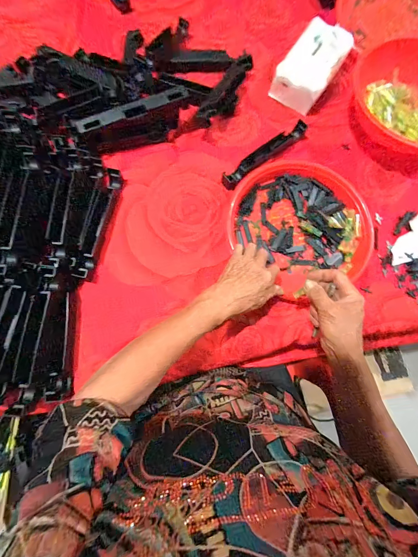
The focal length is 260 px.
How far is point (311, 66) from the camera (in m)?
0.481
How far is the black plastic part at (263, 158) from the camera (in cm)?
48.5
